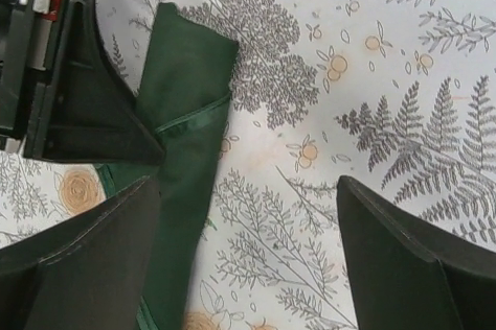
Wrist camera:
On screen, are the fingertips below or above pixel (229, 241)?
In the image, the fingertips are above pixel (229, 241).
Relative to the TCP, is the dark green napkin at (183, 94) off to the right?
no
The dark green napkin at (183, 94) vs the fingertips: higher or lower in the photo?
In the photo, the dark green napkin at (183, 94) appears higher than the fingertips.
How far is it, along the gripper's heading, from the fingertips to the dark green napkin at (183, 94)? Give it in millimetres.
113 mm more.
